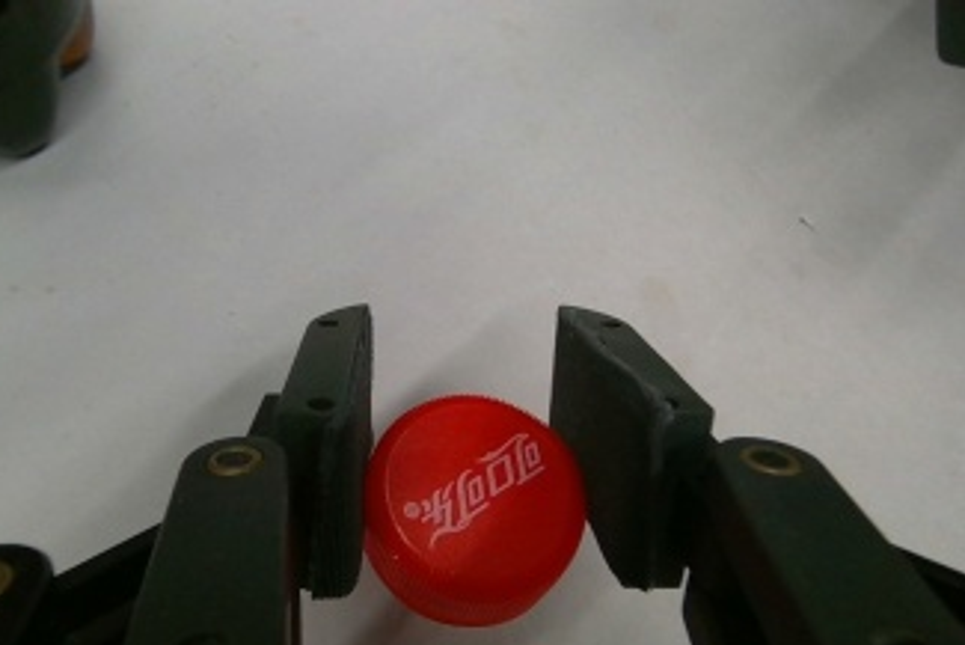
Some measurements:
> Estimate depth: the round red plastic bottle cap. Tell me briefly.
Maybe 3.4 inches.
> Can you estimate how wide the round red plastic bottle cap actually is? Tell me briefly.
About 1.2 inches across.
